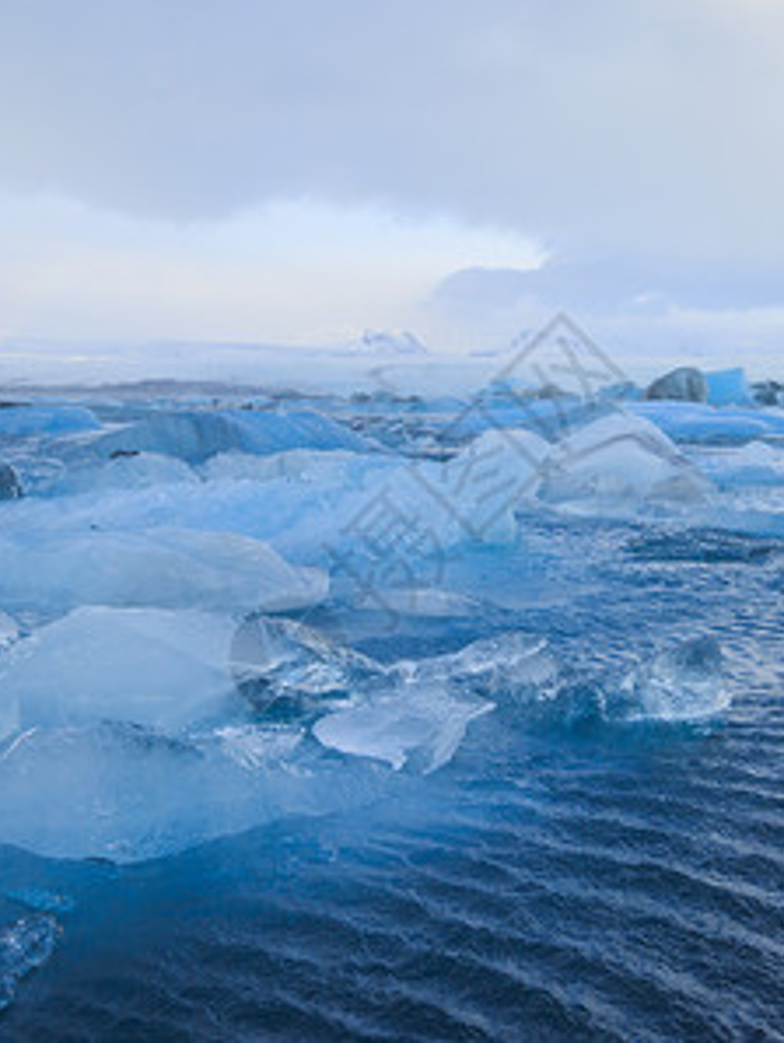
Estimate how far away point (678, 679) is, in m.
3.072
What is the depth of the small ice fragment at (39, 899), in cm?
197.1
